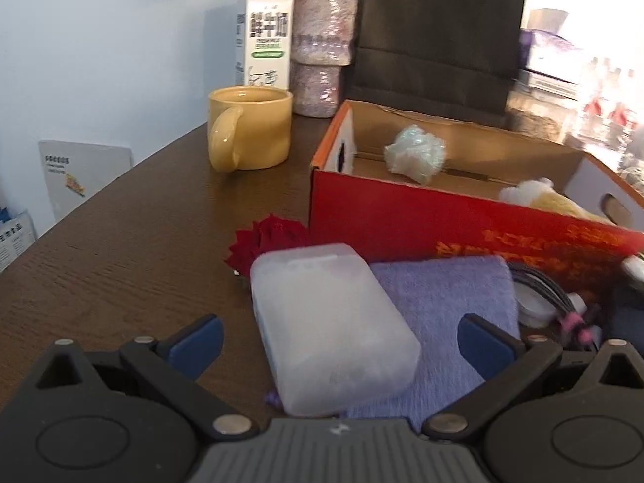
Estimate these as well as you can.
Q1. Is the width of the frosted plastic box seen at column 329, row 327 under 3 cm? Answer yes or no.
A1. No.

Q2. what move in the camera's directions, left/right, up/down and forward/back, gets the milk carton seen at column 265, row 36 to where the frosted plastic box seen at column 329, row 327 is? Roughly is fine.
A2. 11 cm to the right, 33 cm down, 34 cm back.

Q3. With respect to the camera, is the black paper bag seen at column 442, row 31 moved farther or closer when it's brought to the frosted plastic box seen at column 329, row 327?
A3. Closer.

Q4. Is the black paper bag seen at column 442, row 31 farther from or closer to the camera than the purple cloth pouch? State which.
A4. Farther.

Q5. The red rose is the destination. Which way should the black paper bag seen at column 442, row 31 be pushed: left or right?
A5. Left.

